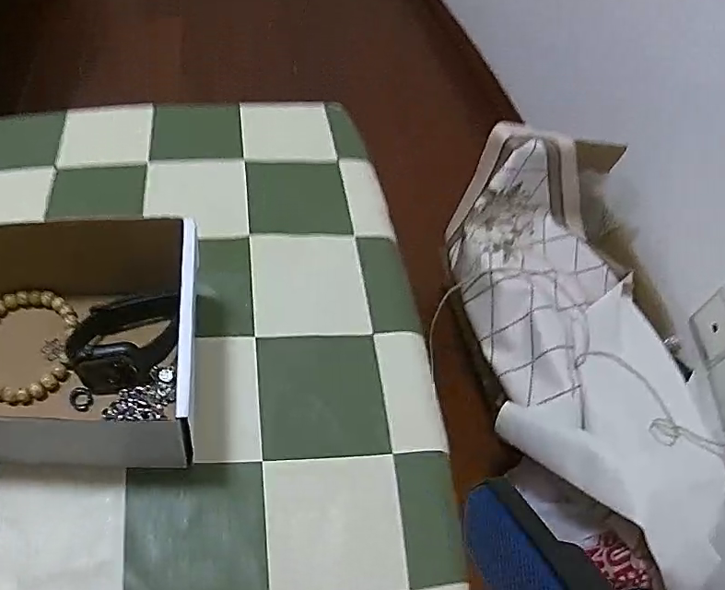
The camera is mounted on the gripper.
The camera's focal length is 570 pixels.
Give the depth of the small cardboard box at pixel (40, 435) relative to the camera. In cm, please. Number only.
23.5
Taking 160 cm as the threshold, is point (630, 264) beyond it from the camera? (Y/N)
N
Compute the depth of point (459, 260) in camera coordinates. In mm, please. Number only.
792
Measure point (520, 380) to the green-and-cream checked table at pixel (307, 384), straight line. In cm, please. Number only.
44.5
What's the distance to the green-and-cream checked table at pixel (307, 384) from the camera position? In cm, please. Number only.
33.8
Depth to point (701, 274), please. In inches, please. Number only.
29.2
